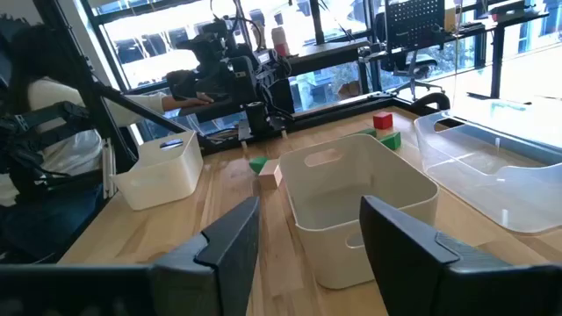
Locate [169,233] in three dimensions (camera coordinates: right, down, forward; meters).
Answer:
(-0.181, 0.116, 0.440)

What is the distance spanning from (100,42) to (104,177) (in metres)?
2.816

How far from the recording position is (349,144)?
42.7 cm

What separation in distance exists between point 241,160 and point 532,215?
0.514m

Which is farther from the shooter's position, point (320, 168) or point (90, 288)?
point (320, 168)

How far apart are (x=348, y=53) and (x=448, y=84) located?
3067 millimetres

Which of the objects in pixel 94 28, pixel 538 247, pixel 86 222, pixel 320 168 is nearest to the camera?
pixel 538 247

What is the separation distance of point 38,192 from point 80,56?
0.405 meters

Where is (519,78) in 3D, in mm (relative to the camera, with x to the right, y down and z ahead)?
(2584, -896, 3146)

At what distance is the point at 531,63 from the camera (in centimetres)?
330.9

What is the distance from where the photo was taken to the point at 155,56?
3.024m

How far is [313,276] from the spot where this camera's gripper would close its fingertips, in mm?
231

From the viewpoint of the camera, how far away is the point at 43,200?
76.6 centimetres

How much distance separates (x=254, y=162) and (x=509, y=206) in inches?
16.17

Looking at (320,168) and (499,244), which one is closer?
(499,244)

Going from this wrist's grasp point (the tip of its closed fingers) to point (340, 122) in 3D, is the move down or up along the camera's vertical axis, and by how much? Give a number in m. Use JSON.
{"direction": "up", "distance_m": 0.113}

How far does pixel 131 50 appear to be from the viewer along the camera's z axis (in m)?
2.958

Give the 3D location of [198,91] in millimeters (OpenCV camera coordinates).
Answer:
(-170, -130, 549)

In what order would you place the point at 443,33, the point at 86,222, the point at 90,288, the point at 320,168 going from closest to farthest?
the point at 90,288, the point at 320,168, the point at 86,222, the point at 443,33

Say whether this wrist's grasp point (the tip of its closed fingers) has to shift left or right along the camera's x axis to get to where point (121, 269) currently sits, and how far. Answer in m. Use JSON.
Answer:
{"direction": "left", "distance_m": 0.031}

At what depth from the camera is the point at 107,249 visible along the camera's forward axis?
43.7 centimetres

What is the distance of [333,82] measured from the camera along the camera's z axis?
348.4cm

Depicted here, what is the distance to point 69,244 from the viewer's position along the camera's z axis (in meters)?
0.485

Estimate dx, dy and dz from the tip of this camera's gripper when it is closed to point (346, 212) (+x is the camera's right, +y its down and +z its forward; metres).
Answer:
(0.071, 0.056, 0.284)

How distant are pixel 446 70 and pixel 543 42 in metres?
1.033

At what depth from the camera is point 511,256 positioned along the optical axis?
271mm

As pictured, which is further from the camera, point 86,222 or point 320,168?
point 86,222
